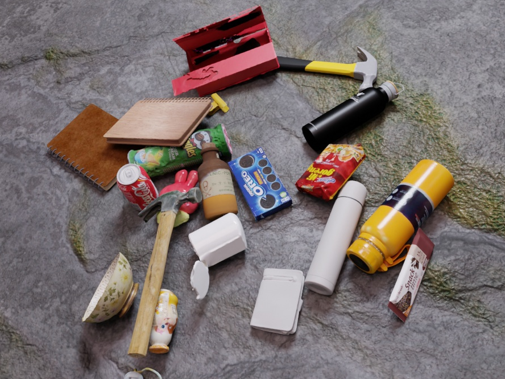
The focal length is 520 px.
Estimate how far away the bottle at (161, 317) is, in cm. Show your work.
Opposite edges: (170, 290), (156, 353)
Real size across the line of sight ≈ 11.7 cm
Size in the image = √((170 - 156)² + (353 - 290)²) = 65 px
Distance from the camera = focal length × real size / size in the image = 520 × 11.7 / 65 = 93.6 cm
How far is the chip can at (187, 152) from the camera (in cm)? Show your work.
Opposite edges: (128, 162), (227, 132)
Real size across the line of sight ≈ 22.5 cm
Size in the image = √((227 - 128)² + (162 - 132)²) = 103 px
Distance from the camera = focal length × real size / size in the image = 520 × 22.5 / 103 = 113.6 cm
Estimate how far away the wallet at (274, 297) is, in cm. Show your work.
Opposite edges: (285, 269), (271, 332)
Real size across the line of sight ≈ 11.7 cm
Size in the image = √((285 - 271)² + (332 - 269)²) = 65 px
Distance from the camera = focal length × real size / size in the image = 520 × 11.7 / 65 = 93.6 cm
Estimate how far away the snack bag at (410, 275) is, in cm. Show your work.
Opposite edges: (427, 236), (395, 314)
Real size across the line of sight ≈ 14.6 cm
Size in the image = √((427 - 395)² + (314 - 236)²) = 84 px
Distance from the camera = focal length × real size / size in the image = 520 × 14.6 / 84 = 90.4 cm
